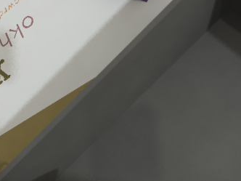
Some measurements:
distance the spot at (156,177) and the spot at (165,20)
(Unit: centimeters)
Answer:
Looks like 8.1 centimeters.
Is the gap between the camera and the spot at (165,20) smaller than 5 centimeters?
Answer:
Nope.
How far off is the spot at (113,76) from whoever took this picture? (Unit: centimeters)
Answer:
Approximately 13.0 centimeters.
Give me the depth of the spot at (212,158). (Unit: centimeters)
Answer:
Around 15.2 centimeters.
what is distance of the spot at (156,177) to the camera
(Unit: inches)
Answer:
6.2 inches.
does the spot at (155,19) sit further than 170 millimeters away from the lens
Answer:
Nope.
